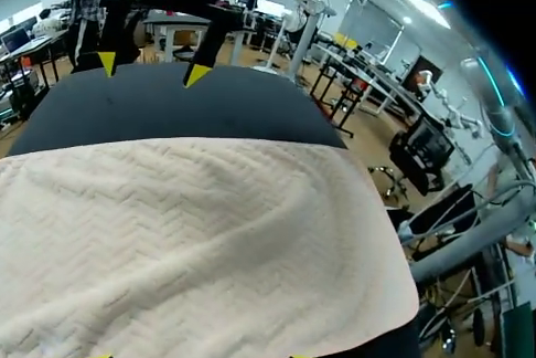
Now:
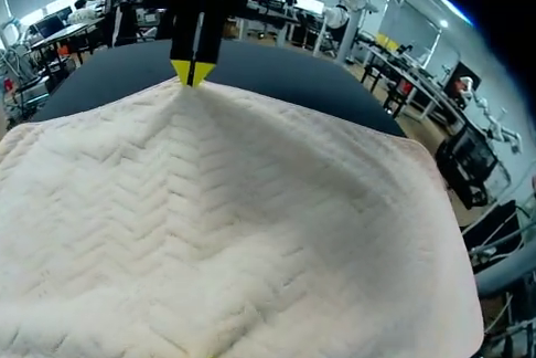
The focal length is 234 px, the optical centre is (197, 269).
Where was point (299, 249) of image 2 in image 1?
[233, 255]
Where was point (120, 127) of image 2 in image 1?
[93, 162]
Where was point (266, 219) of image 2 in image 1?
[209, 233]
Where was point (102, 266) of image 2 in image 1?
[89, 277]
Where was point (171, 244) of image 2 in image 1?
[140, 257]
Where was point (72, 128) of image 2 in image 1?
[51, 162]
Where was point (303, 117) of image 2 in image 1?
[246, 147]
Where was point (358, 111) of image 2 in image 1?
[299, 127]
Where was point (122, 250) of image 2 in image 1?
[104, 263]
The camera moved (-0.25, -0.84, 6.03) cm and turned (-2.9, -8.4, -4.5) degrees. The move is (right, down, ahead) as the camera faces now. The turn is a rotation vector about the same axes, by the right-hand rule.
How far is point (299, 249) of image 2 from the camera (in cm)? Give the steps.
Match in image 1: (233, 255)
Lens distortion: too large to triangulate
Depth by eye ≈ 16.3 cm
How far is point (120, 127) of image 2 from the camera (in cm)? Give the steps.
Match in image 1: (93, 162)
Lens distortion: too large to triangulate
Depth by eye ≈ 20.7 cm
